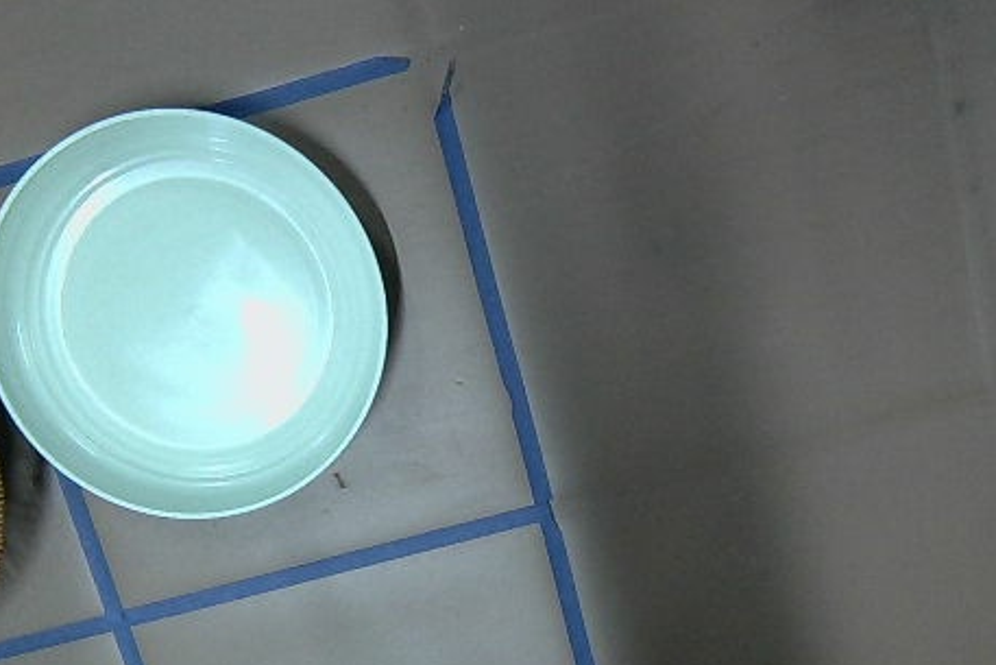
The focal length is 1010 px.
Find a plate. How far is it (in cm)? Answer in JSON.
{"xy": [184, 291], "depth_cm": 50.3}
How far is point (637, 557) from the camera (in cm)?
53.2
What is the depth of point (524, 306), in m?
0.508
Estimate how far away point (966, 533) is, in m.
0.531
